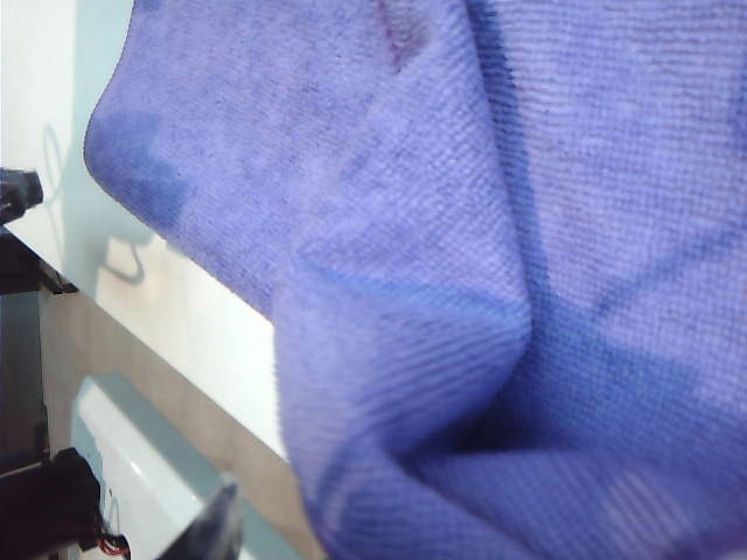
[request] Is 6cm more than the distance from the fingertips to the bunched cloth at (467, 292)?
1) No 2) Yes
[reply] 2
